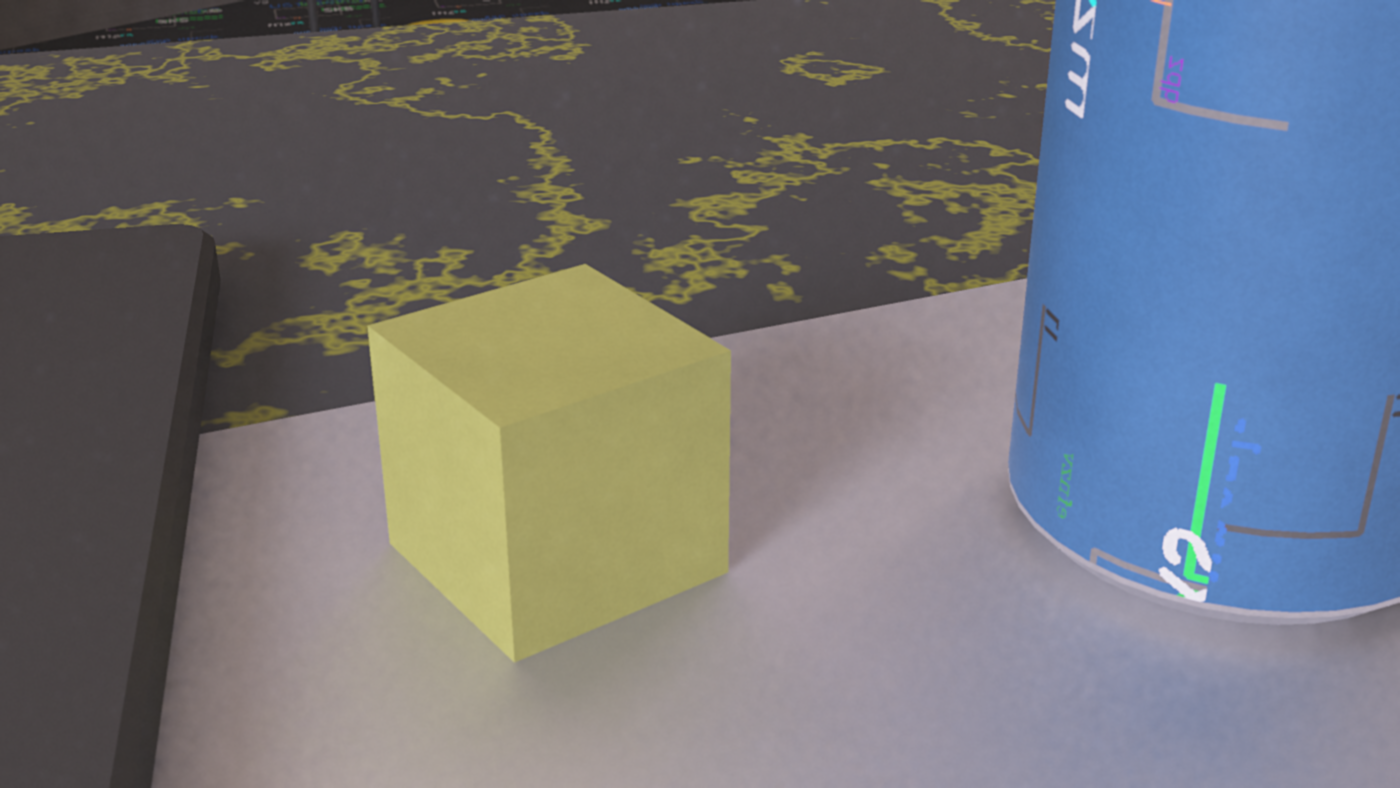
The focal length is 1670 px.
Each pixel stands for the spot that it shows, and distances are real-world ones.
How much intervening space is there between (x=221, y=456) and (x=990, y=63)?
0.268 m

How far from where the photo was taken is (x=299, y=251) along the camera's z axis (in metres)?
0.344

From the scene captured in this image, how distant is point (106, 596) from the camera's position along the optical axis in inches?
8.42

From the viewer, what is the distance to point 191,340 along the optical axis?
0.281 metres

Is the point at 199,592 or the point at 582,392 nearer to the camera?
the point at 582,392

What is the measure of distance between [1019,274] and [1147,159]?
0.129m

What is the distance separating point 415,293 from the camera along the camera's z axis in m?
0.326

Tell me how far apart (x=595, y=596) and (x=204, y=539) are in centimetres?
6.4

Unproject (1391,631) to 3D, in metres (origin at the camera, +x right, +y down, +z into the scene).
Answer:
(0.095, 0.032, 0.228)

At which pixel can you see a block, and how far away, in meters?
(553, 454), 0.211 meters

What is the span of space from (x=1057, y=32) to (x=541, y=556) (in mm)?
97

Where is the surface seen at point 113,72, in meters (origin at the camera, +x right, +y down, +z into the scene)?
(-0.159, -0.087, 0.452)

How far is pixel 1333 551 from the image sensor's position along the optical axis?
0.718 ft

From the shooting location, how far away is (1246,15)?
190 mm

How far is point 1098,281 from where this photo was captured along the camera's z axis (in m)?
0.218

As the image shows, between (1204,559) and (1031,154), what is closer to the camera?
(1204,559)

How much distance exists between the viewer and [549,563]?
218 millimetres
